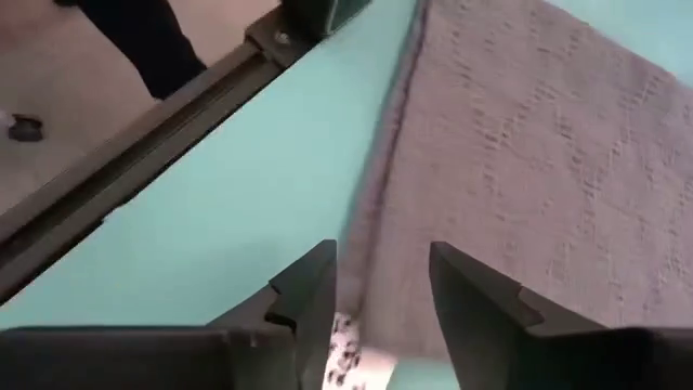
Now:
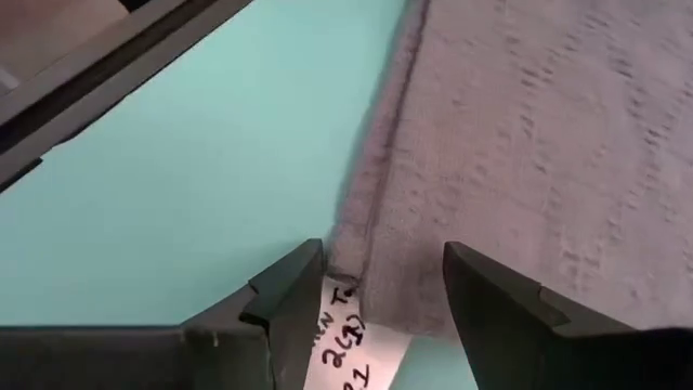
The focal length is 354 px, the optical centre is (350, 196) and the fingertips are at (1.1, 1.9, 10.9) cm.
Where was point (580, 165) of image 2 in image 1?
[532, 213]
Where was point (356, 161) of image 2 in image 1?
[352, 215]
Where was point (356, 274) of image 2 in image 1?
[355, 306]
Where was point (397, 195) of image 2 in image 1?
[387, 244]
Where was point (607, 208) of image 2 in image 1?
[554, 248]
